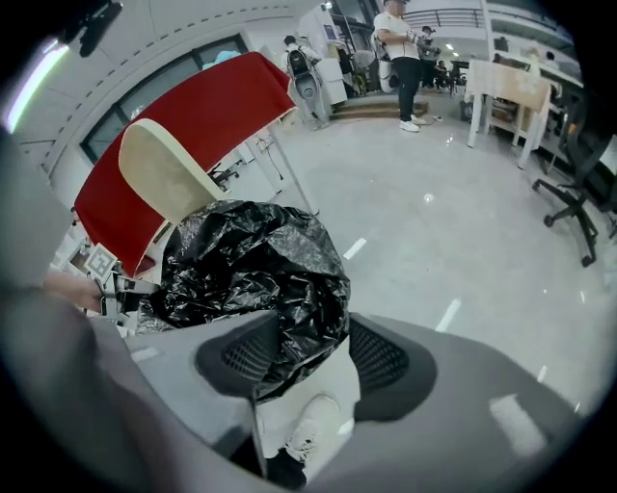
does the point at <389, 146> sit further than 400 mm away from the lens yes
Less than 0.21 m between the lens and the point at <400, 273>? no
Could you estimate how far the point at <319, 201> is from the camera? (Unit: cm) 88.5
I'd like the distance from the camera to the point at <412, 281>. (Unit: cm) 44.7
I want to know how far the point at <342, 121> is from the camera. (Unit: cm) 207.5
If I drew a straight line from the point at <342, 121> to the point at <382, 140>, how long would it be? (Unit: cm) 141.5
